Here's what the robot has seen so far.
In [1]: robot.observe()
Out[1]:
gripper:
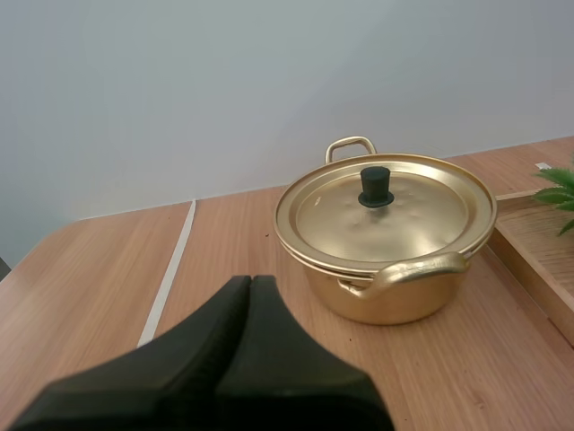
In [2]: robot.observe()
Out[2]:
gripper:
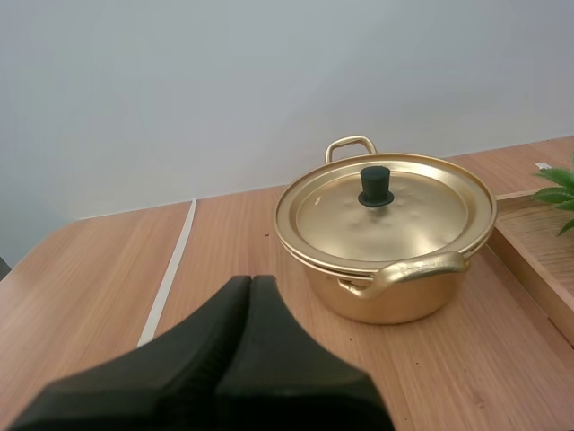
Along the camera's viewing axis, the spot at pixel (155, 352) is 69mm out.
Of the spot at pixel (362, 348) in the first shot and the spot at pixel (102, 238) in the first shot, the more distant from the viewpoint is the spot at pixel (102, 238) in the first shot.
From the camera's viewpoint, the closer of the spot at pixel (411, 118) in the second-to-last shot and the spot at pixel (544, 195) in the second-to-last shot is the spot at pixel (544, 195) in the second-to-last shot.
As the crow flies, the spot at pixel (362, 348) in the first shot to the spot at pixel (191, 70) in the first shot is 360mm.
